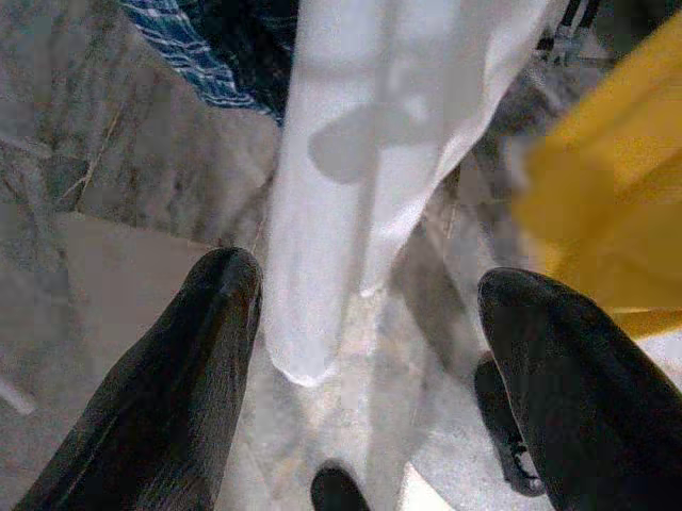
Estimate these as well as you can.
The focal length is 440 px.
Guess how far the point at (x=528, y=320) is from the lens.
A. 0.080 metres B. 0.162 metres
A

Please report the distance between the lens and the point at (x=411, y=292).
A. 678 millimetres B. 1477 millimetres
A

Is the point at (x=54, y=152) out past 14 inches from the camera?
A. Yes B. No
A

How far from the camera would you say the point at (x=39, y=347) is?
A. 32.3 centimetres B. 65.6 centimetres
B

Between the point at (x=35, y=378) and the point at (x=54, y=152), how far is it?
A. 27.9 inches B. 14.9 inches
B

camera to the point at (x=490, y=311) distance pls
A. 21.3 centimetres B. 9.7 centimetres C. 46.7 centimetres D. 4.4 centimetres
B

